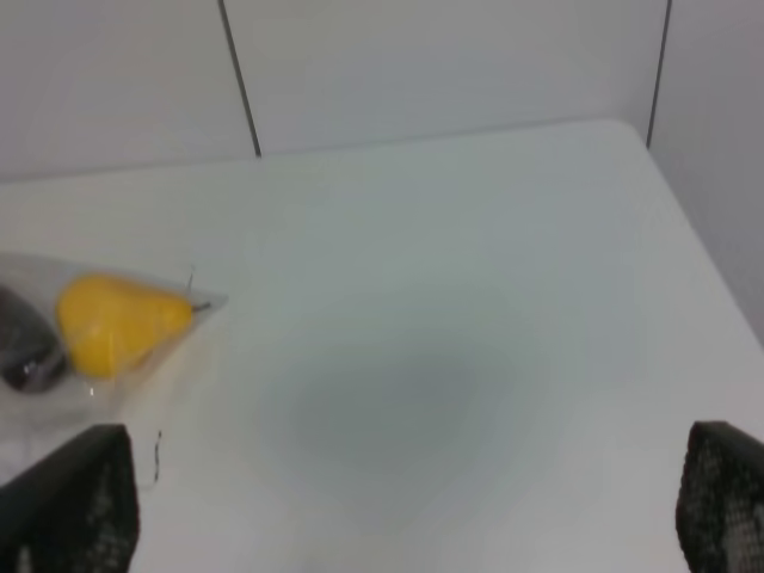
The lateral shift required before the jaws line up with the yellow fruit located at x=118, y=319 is 18.0 cm to the left.
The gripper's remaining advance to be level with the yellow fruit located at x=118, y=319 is 37.8 cm.
